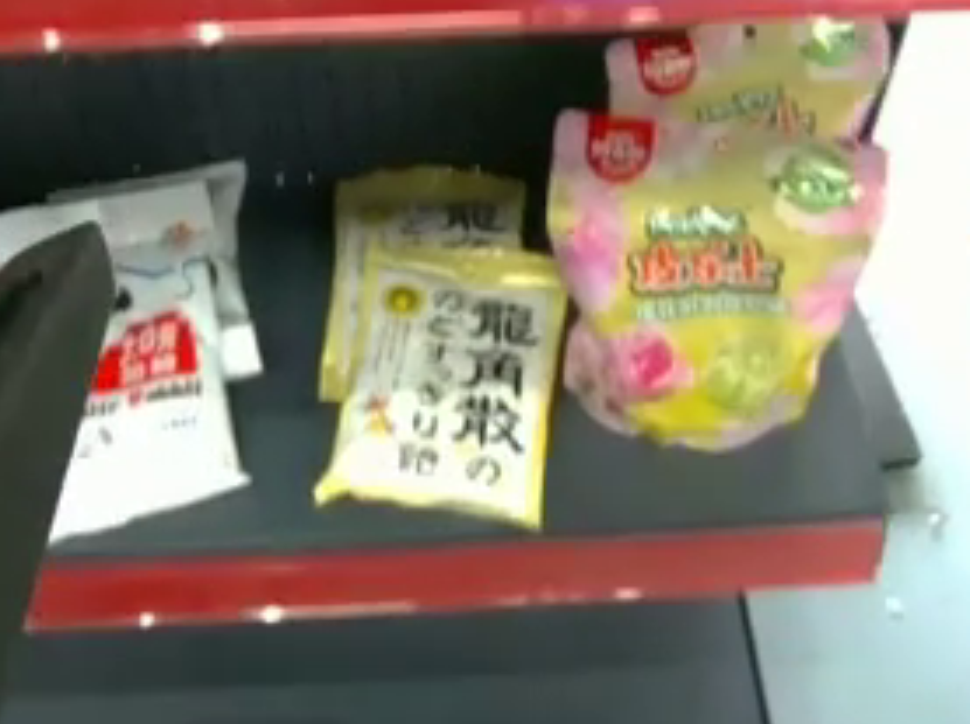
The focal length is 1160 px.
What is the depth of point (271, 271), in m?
0.787
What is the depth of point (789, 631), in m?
1.150
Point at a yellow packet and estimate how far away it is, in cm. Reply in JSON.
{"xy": [442, 421], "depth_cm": 68.9}
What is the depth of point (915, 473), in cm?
124.7
